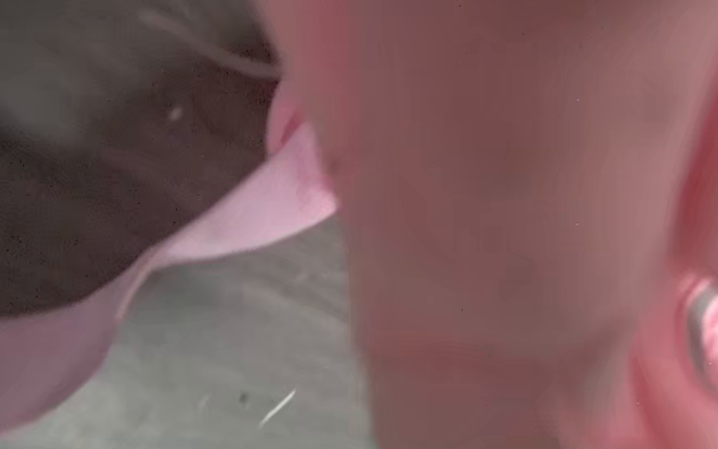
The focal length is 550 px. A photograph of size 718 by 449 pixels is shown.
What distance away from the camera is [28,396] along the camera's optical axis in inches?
4.54

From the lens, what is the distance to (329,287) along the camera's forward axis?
0.15 metres

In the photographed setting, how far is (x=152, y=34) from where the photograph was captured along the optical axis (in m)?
0.10

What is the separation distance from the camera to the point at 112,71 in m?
0.10

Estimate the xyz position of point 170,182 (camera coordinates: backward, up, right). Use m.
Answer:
(-0.114, 0.008, -0.033)

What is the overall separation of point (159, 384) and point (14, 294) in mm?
34

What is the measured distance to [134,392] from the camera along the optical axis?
127mm

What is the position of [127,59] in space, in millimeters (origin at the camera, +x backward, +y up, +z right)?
(-101, 25, -36)

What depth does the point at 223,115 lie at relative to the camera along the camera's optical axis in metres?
0.11

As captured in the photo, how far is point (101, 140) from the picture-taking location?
0.10 m

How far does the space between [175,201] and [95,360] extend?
31 millimetres

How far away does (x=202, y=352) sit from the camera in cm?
13.4

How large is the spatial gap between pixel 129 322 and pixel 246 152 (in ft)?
0.12

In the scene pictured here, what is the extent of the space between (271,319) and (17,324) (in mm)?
48

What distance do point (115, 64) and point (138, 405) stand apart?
66 millimetres

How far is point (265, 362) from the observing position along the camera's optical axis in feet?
0.48

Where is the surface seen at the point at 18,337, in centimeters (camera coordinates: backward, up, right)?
(-11.0, -1.7, -5.4)
